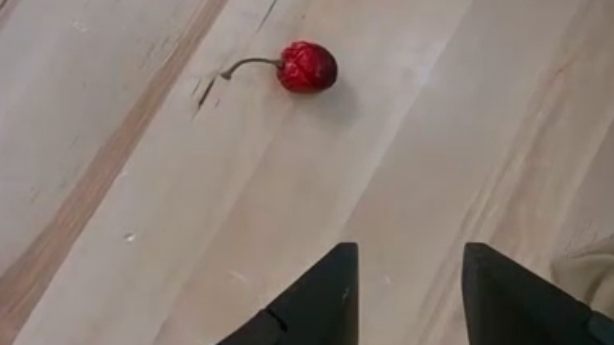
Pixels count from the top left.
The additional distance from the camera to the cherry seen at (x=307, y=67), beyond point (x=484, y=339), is 119 mm.
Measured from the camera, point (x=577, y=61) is 237 mm away.
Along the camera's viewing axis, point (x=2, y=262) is 206 mm out.
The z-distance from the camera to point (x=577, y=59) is 237 mm.
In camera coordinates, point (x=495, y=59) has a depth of 232 mm.
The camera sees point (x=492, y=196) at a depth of 231 mm.
